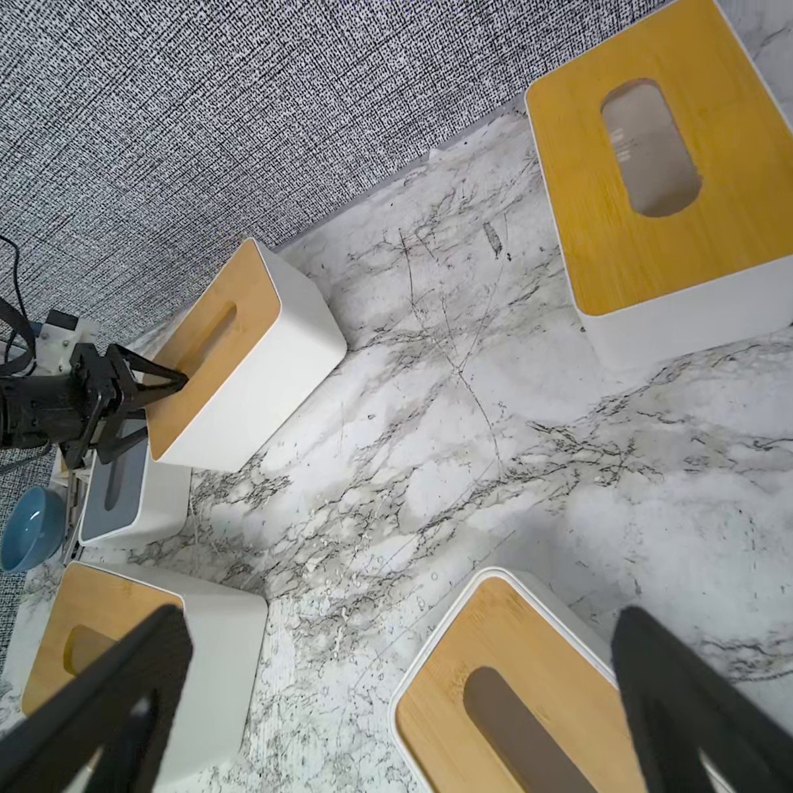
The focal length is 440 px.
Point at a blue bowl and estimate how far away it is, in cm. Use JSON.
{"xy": [33, 535], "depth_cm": 68.9}
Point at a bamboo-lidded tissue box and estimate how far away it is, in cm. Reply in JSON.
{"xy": [698, 219], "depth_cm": 25.3}
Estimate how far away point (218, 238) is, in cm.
63.0
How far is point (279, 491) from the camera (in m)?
0.48
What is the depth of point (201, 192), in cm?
56.8
